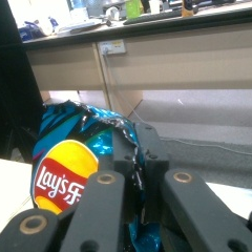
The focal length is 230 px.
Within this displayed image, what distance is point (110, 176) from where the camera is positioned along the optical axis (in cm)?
7.1

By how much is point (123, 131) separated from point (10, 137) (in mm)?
1465

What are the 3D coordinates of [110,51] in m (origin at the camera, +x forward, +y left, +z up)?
(1.418, 0.097, 0.460)

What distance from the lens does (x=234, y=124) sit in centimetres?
156.5

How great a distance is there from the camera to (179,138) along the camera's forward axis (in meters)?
1.539

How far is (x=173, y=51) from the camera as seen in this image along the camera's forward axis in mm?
1293

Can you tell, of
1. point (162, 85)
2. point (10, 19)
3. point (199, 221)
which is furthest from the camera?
point (162, 85)

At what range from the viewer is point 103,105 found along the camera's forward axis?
6.983 feet

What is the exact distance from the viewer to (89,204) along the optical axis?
0.195 ft

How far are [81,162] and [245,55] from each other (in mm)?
1293

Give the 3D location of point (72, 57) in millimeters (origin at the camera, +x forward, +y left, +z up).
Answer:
(1545, 365, 471)

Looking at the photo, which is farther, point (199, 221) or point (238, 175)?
point (238, 175)

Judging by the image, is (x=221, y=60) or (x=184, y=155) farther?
(x=184, y=155)

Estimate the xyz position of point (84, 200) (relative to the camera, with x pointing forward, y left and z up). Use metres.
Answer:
(0.061, 0.011, -0.020)

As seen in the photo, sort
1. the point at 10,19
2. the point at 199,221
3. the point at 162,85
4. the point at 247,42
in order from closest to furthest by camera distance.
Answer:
the point at 199,221 → the point at 10,19 → the point at 247,42 → the point at 162,85

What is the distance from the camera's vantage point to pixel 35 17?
1651 millimetres

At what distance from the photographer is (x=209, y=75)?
4.267 feet

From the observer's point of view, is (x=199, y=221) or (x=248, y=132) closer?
(x=199, y=221)

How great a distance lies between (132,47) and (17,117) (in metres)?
0.815

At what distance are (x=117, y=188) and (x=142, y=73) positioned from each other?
1423 mm

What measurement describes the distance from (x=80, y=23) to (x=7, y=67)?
603mm

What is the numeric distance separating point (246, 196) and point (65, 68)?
1.511 metres

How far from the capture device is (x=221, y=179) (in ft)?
3.944
